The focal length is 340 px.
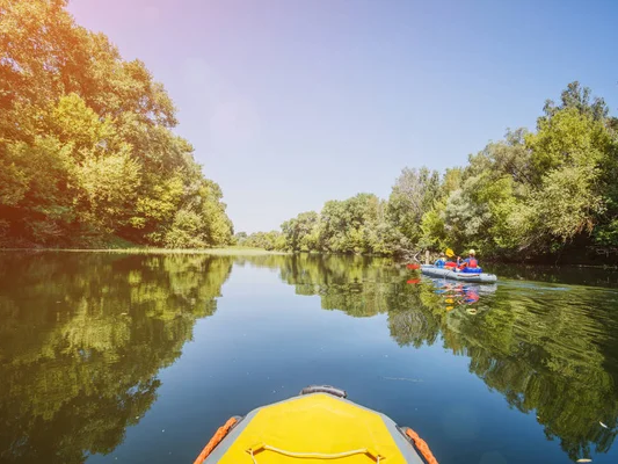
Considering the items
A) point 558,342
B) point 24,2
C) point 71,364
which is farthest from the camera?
point 24,2

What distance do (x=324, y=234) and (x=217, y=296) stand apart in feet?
197

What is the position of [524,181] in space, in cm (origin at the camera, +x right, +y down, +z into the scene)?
(2155, -503, 3392)

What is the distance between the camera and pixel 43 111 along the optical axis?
27.6 meters

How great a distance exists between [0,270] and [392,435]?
16.8 metres

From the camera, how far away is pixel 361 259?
4314cm

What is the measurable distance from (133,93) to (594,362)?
3938cm

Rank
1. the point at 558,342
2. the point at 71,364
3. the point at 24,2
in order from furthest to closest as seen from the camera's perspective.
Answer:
the point at 24,2 → the point at 558,342 → the point at 71,364

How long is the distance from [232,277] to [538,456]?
636 inches

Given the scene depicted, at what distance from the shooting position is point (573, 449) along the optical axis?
10.9ft

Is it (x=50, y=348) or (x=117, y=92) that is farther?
(x=117, y=92)

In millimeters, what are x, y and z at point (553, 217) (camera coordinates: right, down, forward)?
(16483, -974, 22833)

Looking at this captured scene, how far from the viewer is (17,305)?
832 centimetres

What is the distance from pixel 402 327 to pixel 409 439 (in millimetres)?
5605

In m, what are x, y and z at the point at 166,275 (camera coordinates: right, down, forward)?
(-6.59, 2.01, 16.12)

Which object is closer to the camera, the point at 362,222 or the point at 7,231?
the point at 7,231

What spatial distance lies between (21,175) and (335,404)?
26903mm

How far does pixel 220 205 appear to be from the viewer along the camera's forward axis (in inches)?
2998

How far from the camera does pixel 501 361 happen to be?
5.67 metres

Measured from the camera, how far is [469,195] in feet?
110

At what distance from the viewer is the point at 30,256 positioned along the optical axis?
20.4m

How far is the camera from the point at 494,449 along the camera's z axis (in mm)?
3259

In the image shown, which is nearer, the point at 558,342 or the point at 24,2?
the point at 558,342
